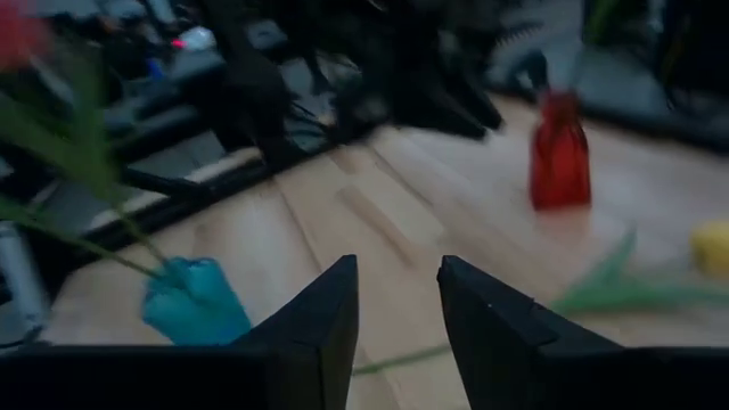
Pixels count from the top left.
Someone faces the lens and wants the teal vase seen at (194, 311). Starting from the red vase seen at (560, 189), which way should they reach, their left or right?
Right
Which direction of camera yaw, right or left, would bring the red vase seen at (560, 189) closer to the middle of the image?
Right
